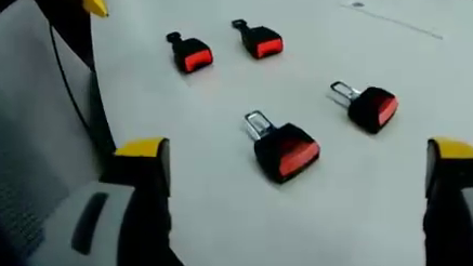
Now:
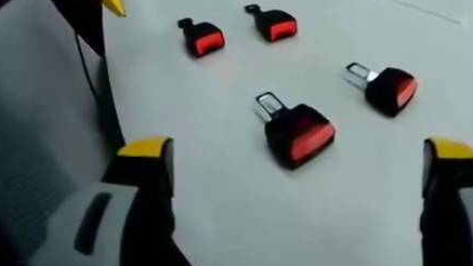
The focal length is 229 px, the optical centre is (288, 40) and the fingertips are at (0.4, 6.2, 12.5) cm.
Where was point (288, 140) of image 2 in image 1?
[276, 157]
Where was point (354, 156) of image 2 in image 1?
[339, 172]
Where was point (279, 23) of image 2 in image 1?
[266, 41]
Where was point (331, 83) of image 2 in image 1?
[316, 101]
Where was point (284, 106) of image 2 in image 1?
[272, 125]
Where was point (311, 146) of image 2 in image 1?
[297, 163]
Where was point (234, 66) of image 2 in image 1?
[222, 83]
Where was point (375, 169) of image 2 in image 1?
[357, 183]
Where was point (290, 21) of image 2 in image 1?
[276, 39]
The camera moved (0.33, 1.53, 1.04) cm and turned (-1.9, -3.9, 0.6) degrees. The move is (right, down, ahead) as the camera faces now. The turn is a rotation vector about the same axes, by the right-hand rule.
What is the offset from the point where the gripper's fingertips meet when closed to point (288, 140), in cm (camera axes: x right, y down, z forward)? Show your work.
In image 1: (276, 157)
Lens distortion: too large to triangulate
Depth by eye: about 16.9 cm
Right of the camera: about 0.0 cm
Down from the camera: about 8.0 cm
Offset = (right, down, depth) - fingertips = (0.0, 8.0, 16.9) - (0.4, 6.2, 12.5) = (-0.4, 1.8, 4.4) cm
Would the fingertips close on that exact spot? no
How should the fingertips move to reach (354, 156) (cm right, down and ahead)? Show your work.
In image 1: (339, 172)
Lens distortion: too large to triangulate
Depth by eye: about 18.0 cm
Right of the camera: about 5.9 cm
Down from the camera: about 10.4 cm
Offset = (right, down, depth) - fingertips = (5.9, 10.4, 18.0) - (0.4, 6.2, 12.5) = (5.5, 4.2, 5.5) cm
Would the fingertips close on that exact spot? no
